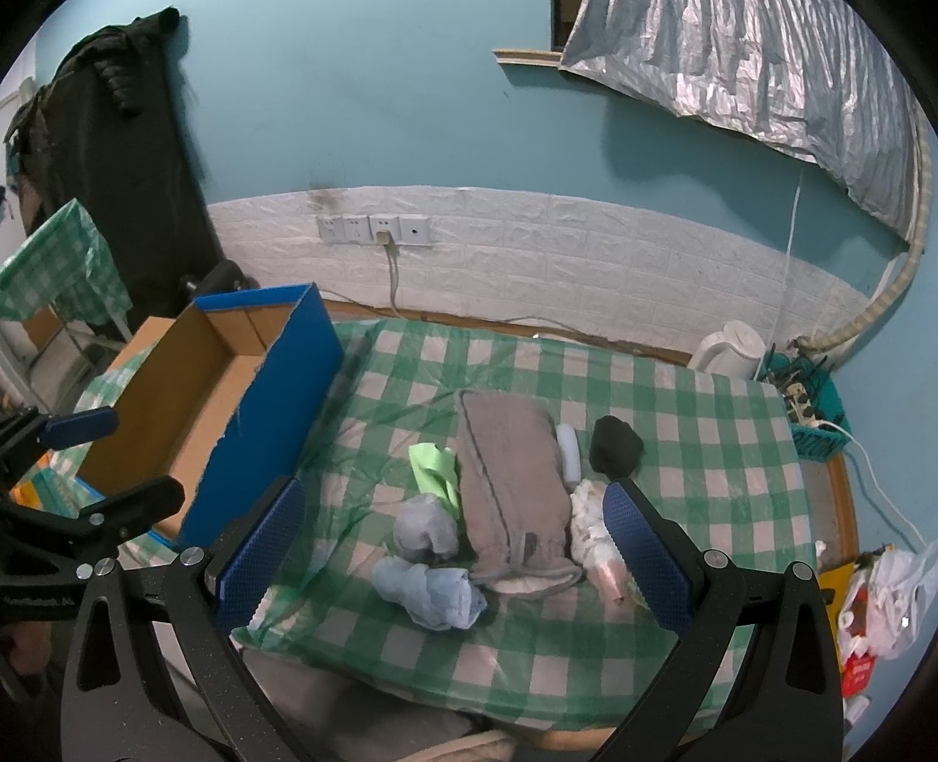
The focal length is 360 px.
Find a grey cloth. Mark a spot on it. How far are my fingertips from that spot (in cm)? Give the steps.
Where the fingertips would meet: pixel (456, 479), depth ≈ 12.9 cm
Grey cloth: pixel (516, 501), depth ≈ 29.0 cm
Forward = object depth − fingertip depth = 29.0 − 12.9 = 16.1 cm
Right of the fingertips ≈ 5.2 cm
Down from the fingertips ≈ 6.6 cm
Total distance = √(forward² + right² + down²) = √(16.1² + 5.2² + 6.6²) = 18.2 cm
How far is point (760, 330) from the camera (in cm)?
71.3
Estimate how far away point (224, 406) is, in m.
0.416
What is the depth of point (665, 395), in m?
0.389
